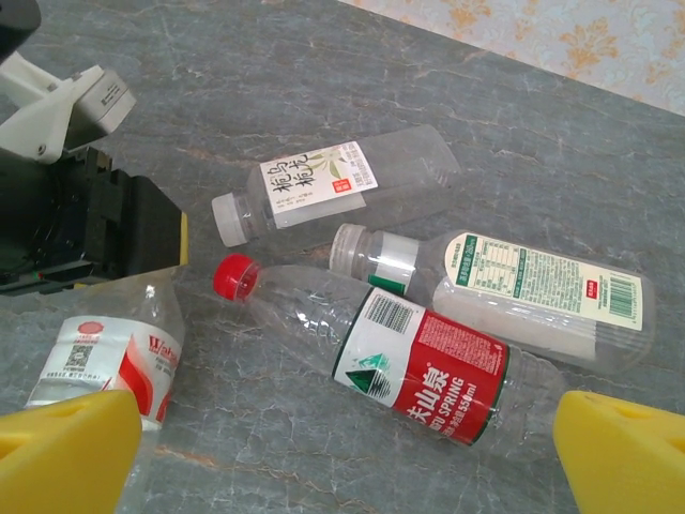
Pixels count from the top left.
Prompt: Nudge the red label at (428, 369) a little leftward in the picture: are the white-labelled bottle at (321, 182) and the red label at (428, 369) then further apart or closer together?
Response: closer together

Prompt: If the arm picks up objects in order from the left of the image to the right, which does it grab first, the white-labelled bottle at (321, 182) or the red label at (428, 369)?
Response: the white-labelled bottle

